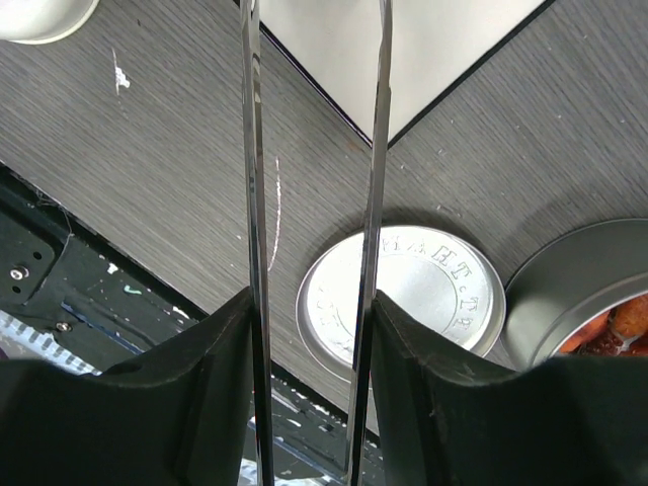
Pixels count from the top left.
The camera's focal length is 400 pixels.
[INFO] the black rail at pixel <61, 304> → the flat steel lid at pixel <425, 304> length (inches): 10.6
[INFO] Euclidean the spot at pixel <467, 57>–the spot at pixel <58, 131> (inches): 9.2
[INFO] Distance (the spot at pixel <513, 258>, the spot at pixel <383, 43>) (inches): 6.1
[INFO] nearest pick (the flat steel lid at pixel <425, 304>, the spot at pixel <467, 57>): spot at pixel <467, 57>
